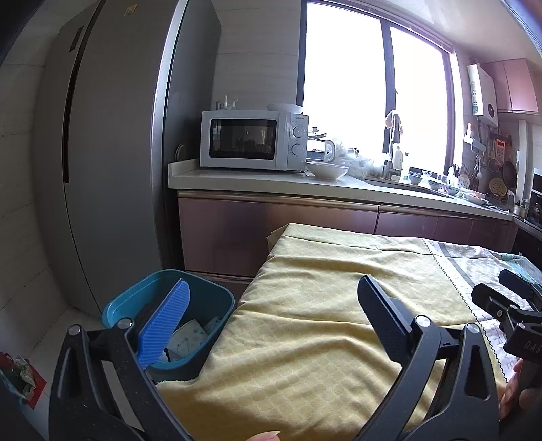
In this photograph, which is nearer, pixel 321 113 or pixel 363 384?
pixel 363 384

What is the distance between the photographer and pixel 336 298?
0.26 m

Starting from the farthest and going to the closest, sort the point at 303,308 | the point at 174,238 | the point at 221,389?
1. the point at 174,238
2. the point at 303,308
3. the point at 221,389

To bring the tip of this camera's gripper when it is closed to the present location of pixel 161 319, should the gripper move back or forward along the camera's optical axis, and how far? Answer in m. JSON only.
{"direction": "back", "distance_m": 0.056}

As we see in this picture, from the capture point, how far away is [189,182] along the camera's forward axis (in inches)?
25.56

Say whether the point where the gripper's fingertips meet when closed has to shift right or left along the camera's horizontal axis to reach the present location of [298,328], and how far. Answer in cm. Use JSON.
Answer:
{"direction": "right", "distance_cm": 2.8}

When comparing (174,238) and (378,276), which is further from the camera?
(174,238)

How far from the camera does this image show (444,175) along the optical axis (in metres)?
1.30

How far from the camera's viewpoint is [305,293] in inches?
10.77

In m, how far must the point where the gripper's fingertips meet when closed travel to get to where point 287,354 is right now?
0.11

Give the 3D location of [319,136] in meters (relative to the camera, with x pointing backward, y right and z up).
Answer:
(-1.077, 0.256, 0.460)

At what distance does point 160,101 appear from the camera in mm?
512

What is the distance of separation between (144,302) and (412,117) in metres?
1.85

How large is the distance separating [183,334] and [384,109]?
1.63 metres

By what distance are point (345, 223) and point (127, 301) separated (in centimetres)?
67.8

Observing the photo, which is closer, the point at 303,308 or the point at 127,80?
the point at 303,308

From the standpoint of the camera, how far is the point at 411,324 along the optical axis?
63 mm

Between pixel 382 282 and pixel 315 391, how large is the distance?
0.718ft

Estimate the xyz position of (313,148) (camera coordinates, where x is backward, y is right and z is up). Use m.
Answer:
(-1.123, 0.227, 0.401)

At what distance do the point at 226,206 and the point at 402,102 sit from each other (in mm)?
1497

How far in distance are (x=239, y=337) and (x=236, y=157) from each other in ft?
2.47

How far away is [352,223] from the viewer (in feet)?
2.32

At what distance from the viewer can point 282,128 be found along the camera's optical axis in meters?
0.77

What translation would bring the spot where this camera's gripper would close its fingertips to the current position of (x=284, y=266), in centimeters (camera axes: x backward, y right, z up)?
(-20.4, 1.8, -4.1)

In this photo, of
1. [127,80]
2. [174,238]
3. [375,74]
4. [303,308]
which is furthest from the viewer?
[375,74]

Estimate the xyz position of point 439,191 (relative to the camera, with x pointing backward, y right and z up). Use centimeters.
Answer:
(-105.5, 110.2, 18.9)

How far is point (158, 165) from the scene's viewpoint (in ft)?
1.92
